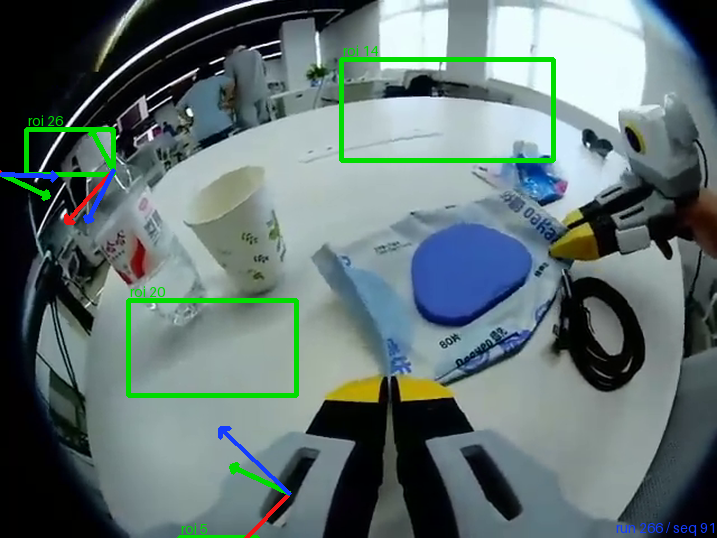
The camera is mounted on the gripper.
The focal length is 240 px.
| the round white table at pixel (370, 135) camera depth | 0.42m |
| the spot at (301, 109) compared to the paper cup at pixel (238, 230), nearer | the paper cup at pixel (238, 230) |
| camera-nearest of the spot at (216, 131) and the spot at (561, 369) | the spot at (561, 369) |
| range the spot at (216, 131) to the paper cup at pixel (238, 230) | 2.53m |
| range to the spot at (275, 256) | 0.16m |
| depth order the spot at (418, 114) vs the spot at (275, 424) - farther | the spot at (418, 114) |
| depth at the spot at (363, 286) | 0.16m |
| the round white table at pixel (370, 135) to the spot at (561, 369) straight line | 0.48m |
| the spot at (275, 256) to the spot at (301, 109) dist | 3.02m |
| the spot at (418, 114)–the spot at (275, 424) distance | 0.72m |
